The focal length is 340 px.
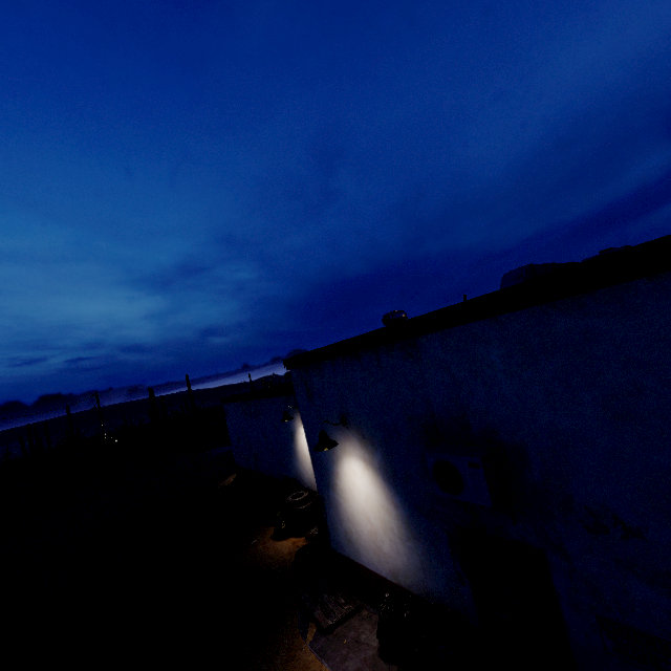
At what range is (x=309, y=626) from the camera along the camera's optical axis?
6.34 m

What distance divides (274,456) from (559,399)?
1155cm

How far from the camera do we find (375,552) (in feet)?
20.0

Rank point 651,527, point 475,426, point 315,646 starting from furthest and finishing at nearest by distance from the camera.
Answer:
point 315,646 → point 475,426 → point 651,527

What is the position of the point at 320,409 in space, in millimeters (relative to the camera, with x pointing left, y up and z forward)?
(312, -1519, 6895)

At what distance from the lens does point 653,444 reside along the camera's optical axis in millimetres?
2812

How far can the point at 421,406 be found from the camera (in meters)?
4.74

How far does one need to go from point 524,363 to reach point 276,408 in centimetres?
1000

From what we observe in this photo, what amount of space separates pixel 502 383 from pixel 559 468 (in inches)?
38.4

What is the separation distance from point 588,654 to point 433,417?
2.76 meters

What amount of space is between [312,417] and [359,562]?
9.57 feet

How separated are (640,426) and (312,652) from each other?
6.24 m

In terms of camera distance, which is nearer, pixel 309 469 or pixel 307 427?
pixel 307 427

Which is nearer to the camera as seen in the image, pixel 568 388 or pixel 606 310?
pixel 606 310

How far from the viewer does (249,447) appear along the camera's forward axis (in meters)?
15.2

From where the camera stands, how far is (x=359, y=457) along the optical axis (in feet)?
20.0

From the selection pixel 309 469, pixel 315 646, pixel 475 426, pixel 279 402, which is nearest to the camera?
pixel 475 426

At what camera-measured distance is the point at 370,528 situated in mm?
6125

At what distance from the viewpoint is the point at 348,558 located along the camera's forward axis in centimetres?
687

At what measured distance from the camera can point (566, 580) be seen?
11.6 feet

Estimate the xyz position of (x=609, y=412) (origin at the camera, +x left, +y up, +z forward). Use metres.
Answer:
(-2.47, -0.69, 3.02)

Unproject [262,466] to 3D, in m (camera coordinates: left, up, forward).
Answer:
(3.09, -5.53, 14.21)

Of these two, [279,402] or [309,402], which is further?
[279,402]
